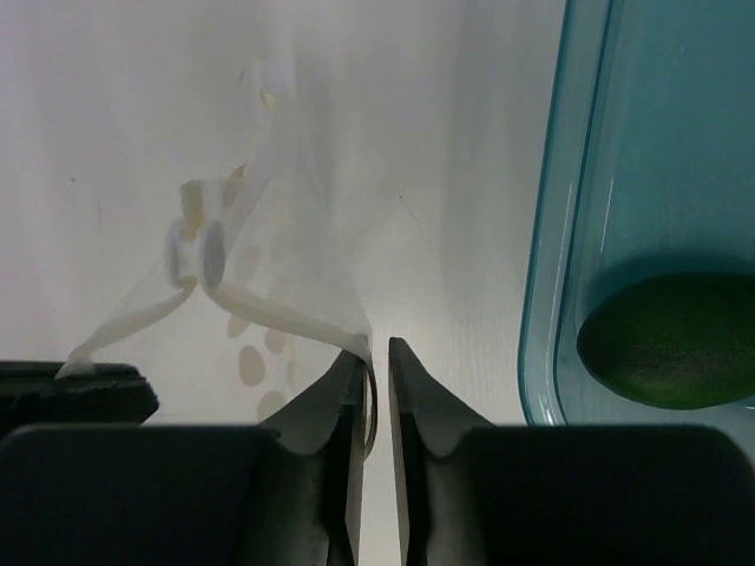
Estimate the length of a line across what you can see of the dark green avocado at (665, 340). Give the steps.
True span ~ 5.8 cm
Edges: (665, 275), (665, 408)
Span in pixels = 408 - 275 = 133 px
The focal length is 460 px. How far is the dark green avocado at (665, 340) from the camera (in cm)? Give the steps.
Depth = focal length * true span / span in pixels = 460 * 5.8 / 133 = 20.1 cm
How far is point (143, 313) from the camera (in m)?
0.339
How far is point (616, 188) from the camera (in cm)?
23.0
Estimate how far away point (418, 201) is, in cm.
26.3
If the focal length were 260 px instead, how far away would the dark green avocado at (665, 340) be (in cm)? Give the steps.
Depth = focal length * true span / span in pixels = 260 * 5.8 / 133 = 11.3 cm
